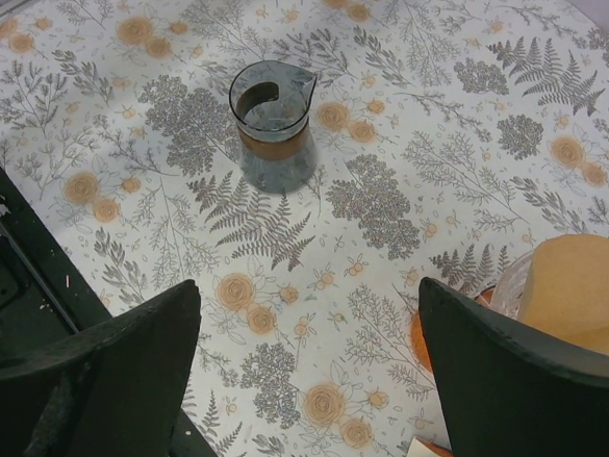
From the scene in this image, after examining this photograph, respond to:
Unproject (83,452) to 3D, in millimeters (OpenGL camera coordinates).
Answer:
(-41, -41, -74)

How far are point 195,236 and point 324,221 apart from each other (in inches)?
5.67

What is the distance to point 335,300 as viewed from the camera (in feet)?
1.43

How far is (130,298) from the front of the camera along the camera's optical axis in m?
0.43

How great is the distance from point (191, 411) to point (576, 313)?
34.7 cm

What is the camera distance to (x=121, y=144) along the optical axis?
48.4cm

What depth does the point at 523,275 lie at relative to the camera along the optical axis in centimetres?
22.7

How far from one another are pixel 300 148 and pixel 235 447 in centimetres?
29.9

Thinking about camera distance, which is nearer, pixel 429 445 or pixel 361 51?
pixel 429 445

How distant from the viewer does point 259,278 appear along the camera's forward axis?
440mm

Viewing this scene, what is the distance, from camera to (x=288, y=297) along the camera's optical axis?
0.43 metres

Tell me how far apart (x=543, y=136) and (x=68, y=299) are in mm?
581

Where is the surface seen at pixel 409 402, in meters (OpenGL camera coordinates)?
(0.107, -0.176, -0.406)

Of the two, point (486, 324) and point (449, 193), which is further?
point (449, 193)

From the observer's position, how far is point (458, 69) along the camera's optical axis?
0.52 meters

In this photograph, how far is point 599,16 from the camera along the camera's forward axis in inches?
21.10

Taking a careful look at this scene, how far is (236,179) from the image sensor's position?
472 mm

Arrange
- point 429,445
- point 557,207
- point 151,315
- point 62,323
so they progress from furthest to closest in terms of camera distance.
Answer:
point 557,207 → point 62,323 → point 429,445 → point 151,315

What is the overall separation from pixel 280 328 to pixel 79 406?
0.36 metres

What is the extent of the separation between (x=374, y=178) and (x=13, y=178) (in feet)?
1.36

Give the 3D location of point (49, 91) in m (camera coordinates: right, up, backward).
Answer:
(-0.312, 0.168, -0.503)

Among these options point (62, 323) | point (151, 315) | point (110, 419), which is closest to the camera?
point (110, 419)
